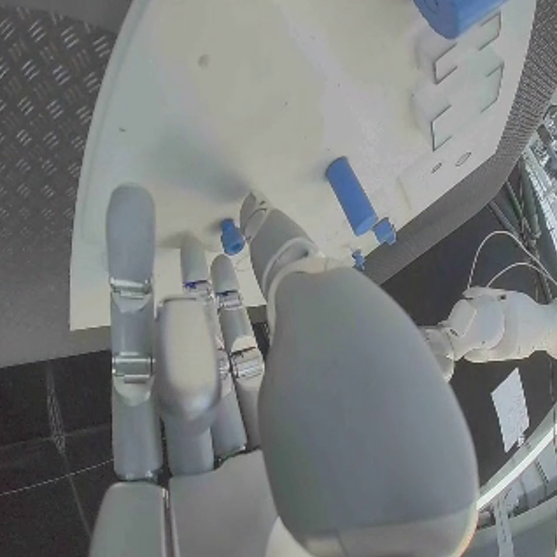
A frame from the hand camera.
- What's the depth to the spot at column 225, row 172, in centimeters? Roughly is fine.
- 13 centimeters
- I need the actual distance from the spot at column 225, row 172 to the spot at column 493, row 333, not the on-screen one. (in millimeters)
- 427 millimeters
